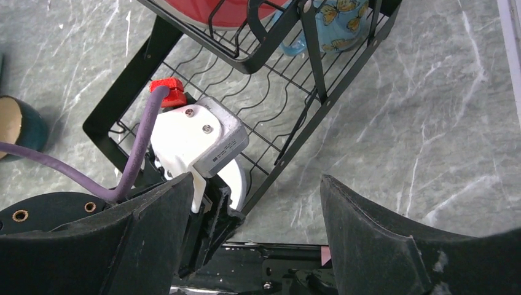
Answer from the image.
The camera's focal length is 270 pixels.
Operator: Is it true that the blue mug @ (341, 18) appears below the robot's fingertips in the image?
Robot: No.
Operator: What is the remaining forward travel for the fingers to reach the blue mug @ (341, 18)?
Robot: Something like 0.222 m.
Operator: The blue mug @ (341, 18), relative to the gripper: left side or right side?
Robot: Right, I think.
